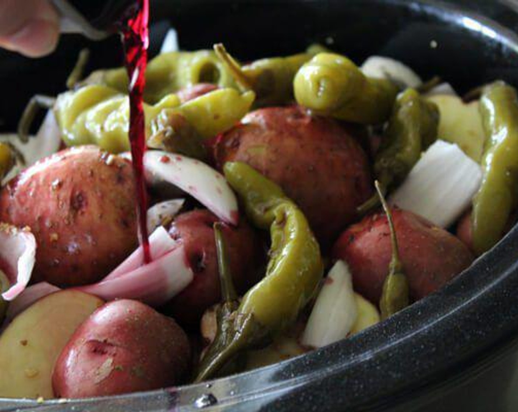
Is the red potato at (304, 163) less than 40 inches away from where the picture was taken?

Yep

Tell me the distance from the camera to the pepper stem at (396, 271). Measure in inches. Leave out the unit.

18

Where along the depth axis is the red-stained onion piece at (148, 280), counting from the camera? Measure in inches. Leave out the unit.

18

How far back from the lens is the pickled green pepper at (280, 274)? Measure in inches. Leave out the unit.

18

